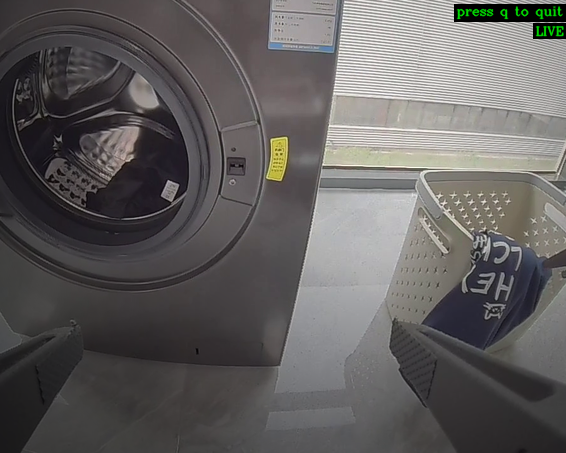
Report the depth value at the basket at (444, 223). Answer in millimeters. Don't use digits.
Five hundred fifty-two millimetres.
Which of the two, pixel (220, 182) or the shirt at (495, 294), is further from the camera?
The shirt at (495, 294).
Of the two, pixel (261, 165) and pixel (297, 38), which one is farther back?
Pixel (261, 165).
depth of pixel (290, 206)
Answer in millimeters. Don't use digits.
Four hundred five millimetres.
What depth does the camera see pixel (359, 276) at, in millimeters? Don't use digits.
Nine hundred eight millimetres.
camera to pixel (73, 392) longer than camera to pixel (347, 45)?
No.
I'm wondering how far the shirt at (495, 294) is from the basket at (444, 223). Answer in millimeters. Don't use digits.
One hundred forty-five millimetres.
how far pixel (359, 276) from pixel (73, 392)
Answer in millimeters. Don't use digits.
Seven hundred thirty millimetres.
